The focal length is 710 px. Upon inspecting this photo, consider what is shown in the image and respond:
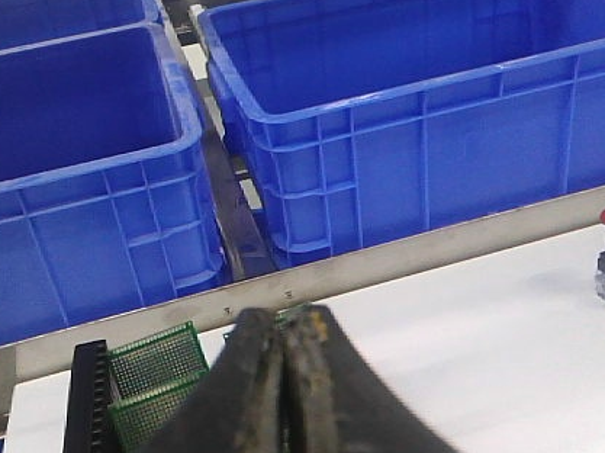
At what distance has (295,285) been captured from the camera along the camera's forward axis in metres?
0.637

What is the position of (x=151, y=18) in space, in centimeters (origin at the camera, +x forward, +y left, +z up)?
(82.7, 17.8, 24.6)

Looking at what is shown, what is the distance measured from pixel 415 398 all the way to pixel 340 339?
42.6 cm

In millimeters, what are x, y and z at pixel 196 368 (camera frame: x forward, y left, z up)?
(472, 70, -93)

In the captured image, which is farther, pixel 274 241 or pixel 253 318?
pixel 274 241

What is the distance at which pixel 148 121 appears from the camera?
844 mm

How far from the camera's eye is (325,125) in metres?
0.570

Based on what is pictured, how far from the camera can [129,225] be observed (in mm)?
569

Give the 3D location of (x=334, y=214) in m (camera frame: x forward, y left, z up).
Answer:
(0.624, -0.028, 0.011)

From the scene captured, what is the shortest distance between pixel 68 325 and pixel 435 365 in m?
0.305

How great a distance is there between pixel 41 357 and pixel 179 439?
0.567 metres

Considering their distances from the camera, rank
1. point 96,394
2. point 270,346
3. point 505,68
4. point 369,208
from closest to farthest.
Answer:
1. point 270,346
2. point 96,394
3. point 505,68
4. point 369,208

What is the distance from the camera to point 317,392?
9.4 cm

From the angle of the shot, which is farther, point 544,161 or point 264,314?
point 544,161

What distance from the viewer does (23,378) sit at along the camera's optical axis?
60.6 centimetres

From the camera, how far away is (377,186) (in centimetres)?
62.1

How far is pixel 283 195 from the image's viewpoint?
0.601 metres

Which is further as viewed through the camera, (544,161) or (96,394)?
(544,161)

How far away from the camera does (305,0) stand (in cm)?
83.0

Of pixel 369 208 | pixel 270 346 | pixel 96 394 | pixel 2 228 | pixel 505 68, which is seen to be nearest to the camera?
pixel 270 346

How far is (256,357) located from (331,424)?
0.069ft

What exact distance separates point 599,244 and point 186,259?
1.214ft

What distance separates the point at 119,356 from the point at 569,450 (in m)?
0.288
